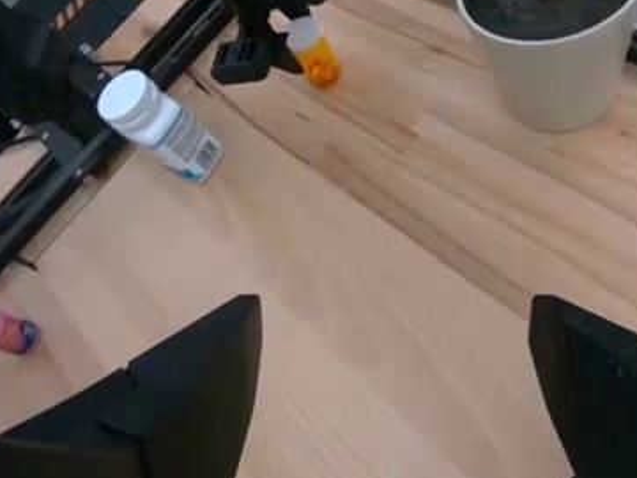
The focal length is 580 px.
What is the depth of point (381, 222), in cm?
35.5
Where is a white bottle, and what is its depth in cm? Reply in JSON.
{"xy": [145, 115], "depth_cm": 37.4}
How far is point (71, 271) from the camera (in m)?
0.44
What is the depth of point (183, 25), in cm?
76.6
